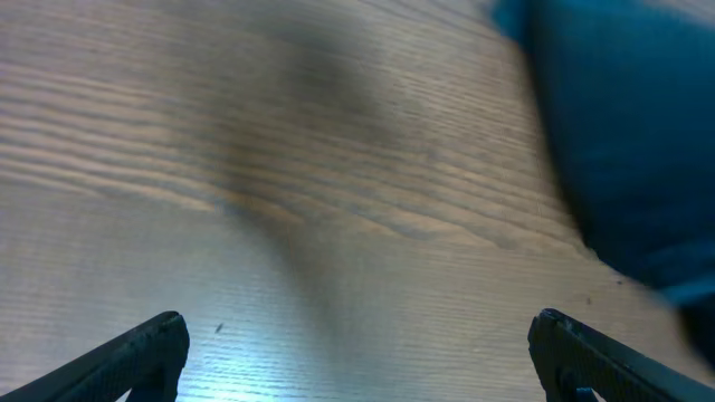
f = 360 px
**left or right for the navy fabric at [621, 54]
A) right
B) left**
A

**Along the approach direction, how far is the navy fabric past the fingertips?
A) 0.166 m
B) 0.324 m**
B

**In the gripper's own coordinates, how far up or down is the navy fabric from its approach axis?
A) down: 0.046 m
B) up: 0.046 m**
B

